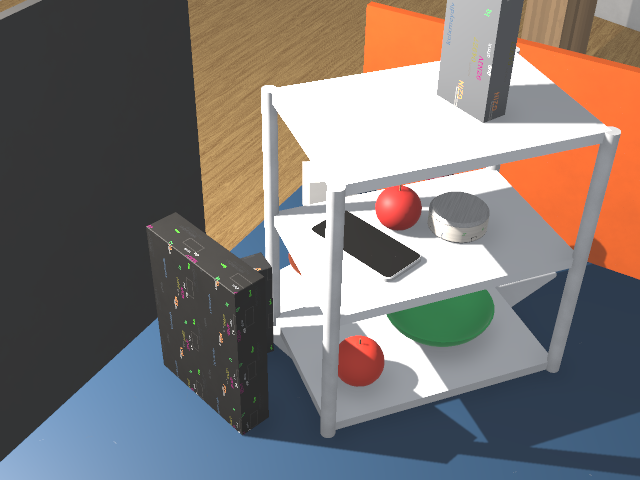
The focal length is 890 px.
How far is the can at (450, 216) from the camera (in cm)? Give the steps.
True size ≈ 8.3 cm
Edge pixels: (428, 214), (488, 220)
Size in the image = √((488 − 428)² + (220 − 214)²) = 60 px
Depth = focal length × true size ÷ size in the image = 890 × 8.3 ÷ 60 = 123.1 cm
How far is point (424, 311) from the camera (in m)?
1.423
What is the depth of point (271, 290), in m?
1.297
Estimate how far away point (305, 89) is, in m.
1.169
